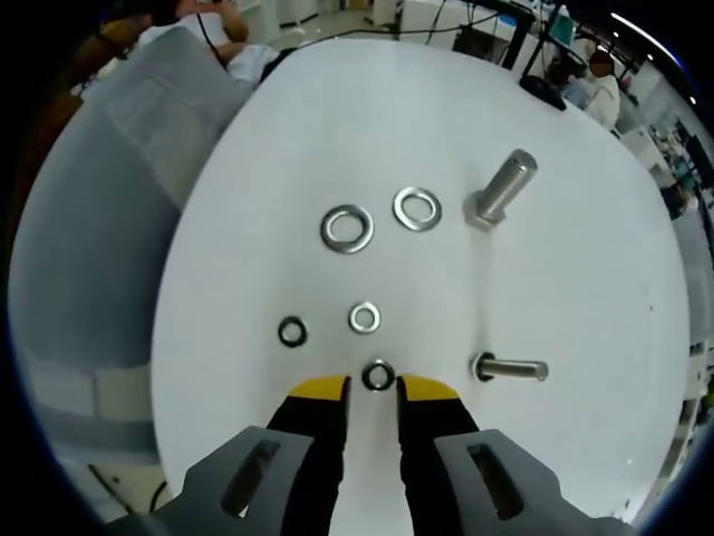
Query: please estimate depth for the large upright bolt at x=502, y=188
Result: about 11.9 cm
Query: How far back from the lens is the small upright bolt at x=512, y=366?
Result: about 9.1 cm
Query: Need depth of the surface at x=347, y=163 from the camera.
Result: about 17.0 cm
Query: Give the depth of the surface at x=349, y=107 relative to the camera.
Result: about 19.4 cm
Query: How far back from the lens is the surface at x=278, y=468?
Result: about 4.5 cm
Query: Please give distance of the small upright bolt at x=512, y=366 from the surface at x=316, y=268.
Result: about 12.3 cm
Query: The surface at x=532, y=326 is how far from the camera?
Result: about 13.4 cm
Query: Depth to the surface at x=316, y=268, please.
Result: about 14.5 cm
